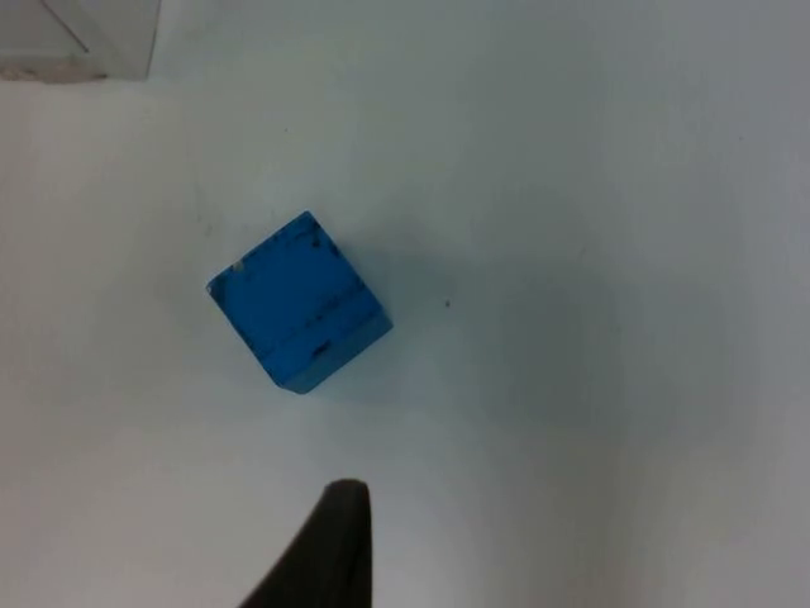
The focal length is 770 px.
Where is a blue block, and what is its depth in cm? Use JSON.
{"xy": [294, 298], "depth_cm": 28.8}
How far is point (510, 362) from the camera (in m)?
0.328
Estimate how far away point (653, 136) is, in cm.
34.1
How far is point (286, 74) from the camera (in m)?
0.358
